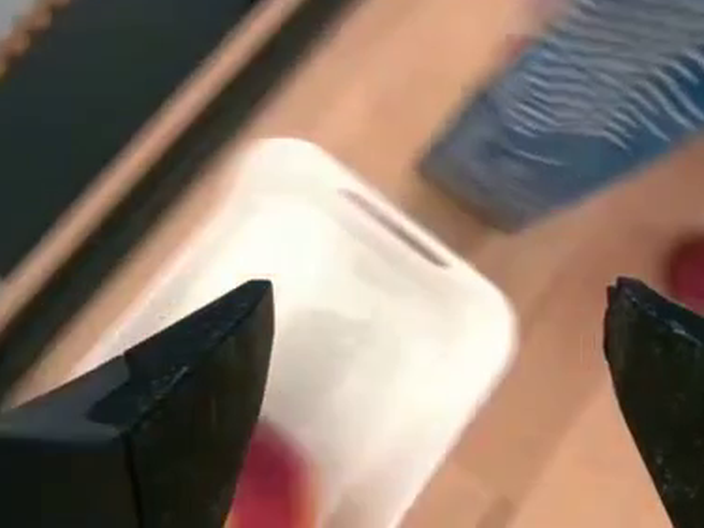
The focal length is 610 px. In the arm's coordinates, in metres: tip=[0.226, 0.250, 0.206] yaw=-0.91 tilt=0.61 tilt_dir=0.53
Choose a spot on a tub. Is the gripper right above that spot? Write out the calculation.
Tub: pixel (332, 321)
Spot straight below the gripper: (361, 336)
Gap right in the picture: about -0.015 m
Gap up in the picture: about 0.008 m
Picture right, in the arm's axes = (cos(yaw), sin(yaw)) = (cos(-0.91), sin(-0.91)) = (0.614, -0.790)
Picture up, in the arm's axes = (-sin(yaw), cos(yaw)) = (0.790, 0.614)
Move = gap right * picture right + gap up * picture up = -0.015 * (0.614, -0.790) + 0.008 * (0.790, 0.614) = (-0.003, 0.017) m
Goal = tip + move = (0.226, 0.250) + (-0.003, 0.017) = (0.223, 0.267) m
Distance to move = sqrt((-0.003)^2 + 0.017^2) = 0.017 m
Lined up (within 0.02 m)? 0.017 < 0.02, so yes
